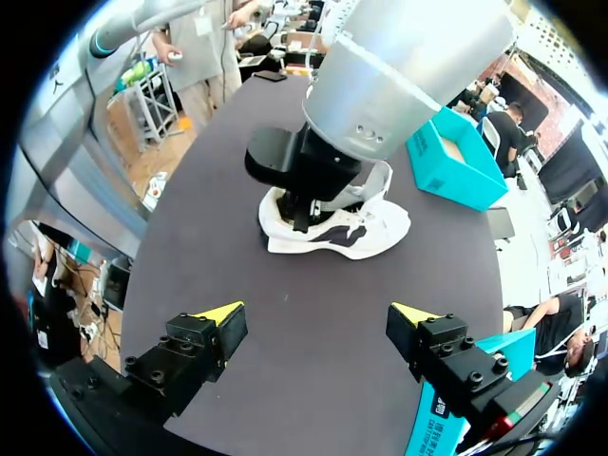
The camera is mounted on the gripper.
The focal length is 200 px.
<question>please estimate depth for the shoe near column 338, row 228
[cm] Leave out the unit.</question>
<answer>30.4</answer>
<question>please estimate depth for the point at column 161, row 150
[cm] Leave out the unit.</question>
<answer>134.4</answer>
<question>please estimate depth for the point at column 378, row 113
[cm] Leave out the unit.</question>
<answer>11.0</answer>
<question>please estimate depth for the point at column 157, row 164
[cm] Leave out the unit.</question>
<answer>127.4</answer>
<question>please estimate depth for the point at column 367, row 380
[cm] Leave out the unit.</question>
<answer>28.3</answer>
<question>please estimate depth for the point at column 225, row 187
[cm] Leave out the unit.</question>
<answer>40.1</answer>
